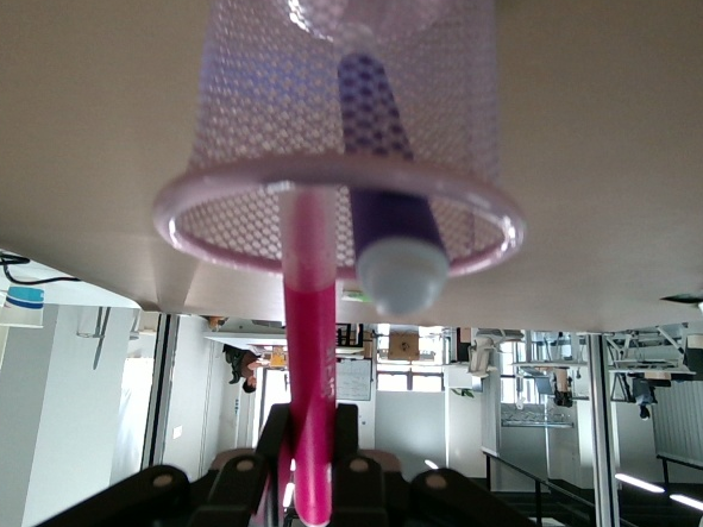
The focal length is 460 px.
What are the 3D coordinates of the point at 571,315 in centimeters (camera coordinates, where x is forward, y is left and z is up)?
(97.6, -46.6, -11.1)

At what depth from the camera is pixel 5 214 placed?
432mm

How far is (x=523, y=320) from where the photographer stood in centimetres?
108.3

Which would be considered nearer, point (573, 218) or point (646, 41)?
point (646, 41)

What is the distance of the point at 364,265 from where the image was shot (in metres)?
0.084

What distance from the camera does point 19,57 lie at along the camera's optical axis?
0.671 ft

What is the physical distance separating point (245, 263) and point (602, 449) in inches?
51.74

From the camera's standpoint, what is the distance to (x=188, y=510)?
0.108 metres

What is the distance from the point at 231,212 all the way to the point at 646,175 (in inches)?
11.07

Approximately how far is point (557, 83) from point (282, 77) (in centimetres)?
15.8

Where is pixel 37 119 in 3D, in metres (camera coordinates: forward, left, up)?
(0.256, 0.178, 0.082)

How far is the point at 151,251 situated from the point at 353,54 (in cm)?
51.6

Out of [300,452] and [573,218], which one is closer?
[300,452]

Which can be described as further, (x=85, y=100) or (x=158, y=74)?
(x=85, y=100)

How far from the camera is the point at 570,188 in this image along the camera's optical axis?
0.322 m

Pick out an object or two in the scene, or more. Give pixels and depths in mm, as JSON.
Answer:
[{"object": "cup", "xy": [439, 131], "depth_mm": 94}, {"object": "purple pen", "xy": [389, 204], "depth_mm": 85}, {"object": "pink pen", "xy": [312, 369], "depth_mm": 132}]

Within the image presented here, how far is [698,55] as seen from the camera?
0.187 metres

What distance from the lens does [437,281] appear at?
3.30 inches
